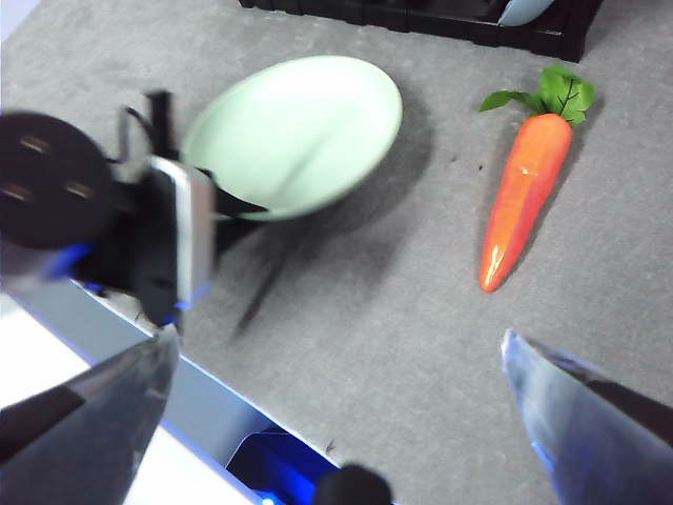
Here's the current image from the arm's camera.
**If you ran np.flipud on the photo, which side would the carrot near (562,100) appear on, left or right?**
right

**If the camera had to face away from the carrot near (562,100), which way would it rotate, left or right?**
left

